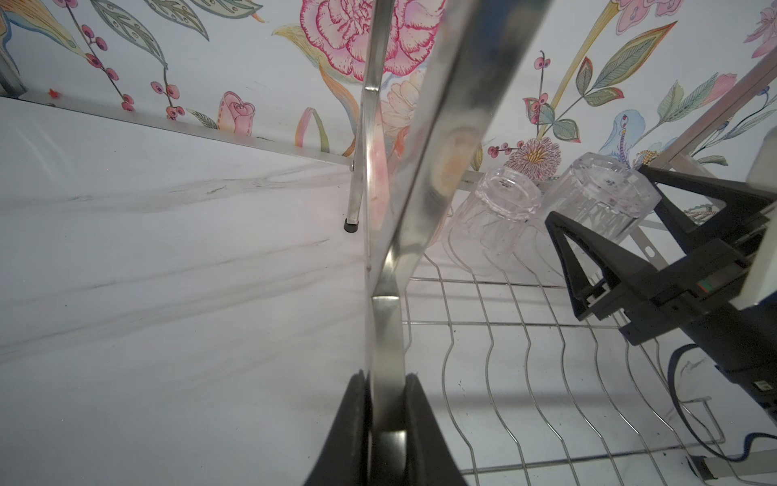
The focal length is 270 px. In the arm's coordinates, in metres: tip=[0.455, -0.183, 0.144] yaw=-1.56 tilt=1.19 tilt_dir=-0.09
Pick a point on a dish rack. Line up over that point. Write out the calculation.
Dish rack: at (548, 399)
Going straight down, the gripper lands at: (382, 394)
Offset right in the image ≈ 0.186 m
Offset up in the image ≈ 0.031 m
Image right, in the arm's axes = (cos(yaw), sin(yaw)) = (cos(-1.56), sin(-1.56)) = (0.011, -1.000)
Image up, in the arm's axes = (-sin(yaw), cos(yaw)) = (1.000, 0.011)
Move = offset right × image right + offset up × image up = 0.186 × (0.011, -1.000) + 0.031 × (1.000, 0.011) = (0.033, -0.186) m
Target = tip + move = (0.455, -0.183) + (0.033, -0.186) = (0.488, -0.369) m
Distance to move = √(0.033² + (-0.186)²) = 0.189 m
Lined up before moving (within 0.02 m)? 0.189 ≥ 0.02, so no
